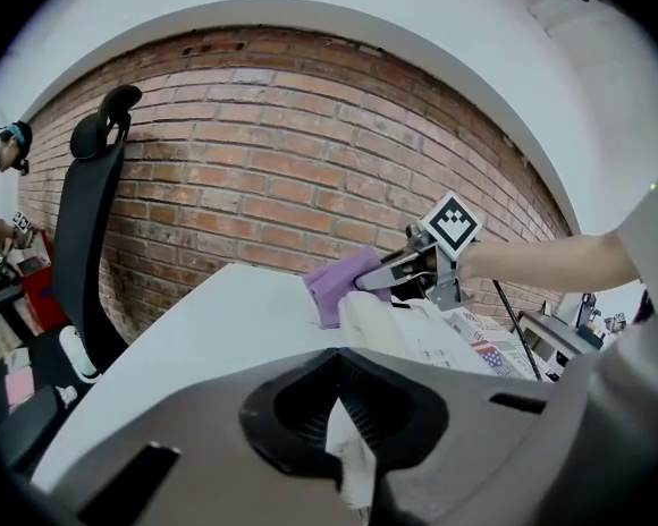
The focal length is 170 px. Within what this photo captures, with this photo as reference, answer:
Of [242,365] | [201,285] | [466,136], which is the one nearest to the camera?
[242,365]

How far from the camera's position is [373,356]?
0.308 ft

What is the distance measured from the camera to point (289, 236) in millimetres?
438

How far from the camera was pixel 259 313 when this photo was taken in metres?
0.278

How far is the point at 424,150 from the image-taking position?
0.400 meters

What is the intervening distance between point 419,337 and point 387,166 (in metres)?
0.415

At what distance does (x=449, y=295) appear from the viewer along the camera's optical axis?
21.8 centimetres

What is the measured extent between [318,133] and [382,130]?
17.2 cm

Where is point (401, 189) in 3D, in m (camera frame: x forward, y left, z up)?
(0.431, -0.198, 0.203)

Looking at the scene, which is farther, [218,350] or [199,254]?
[199,254]

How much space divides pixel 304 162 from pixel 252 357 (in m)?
0.417

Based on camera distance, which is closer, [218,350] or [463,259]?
[218,350]

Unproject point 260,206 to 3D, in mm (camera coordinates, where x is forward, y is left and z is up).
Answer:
(407, 173, 142)

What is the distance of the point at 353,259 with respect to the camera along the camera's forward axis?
26.1cm

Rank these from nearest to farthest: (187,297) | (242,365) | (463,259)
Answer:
(242,365), (463,259), (187,297)

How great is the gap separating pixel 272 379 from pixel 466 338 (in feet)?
1.488

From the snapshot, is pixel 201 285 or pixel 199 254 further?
pixel 199 254

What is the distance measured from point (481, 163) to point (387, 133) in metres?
0.376

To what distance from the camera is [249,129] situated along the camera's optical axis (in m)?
0.344

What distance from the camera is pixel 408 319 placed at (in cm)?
24.3

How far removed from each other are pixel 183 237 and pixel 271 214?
0.272 m

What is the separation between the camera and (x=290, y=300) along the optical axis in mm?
343

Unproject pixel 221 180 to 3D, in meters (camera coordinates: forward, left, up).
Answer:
(0.374, 0.273, 0.210)
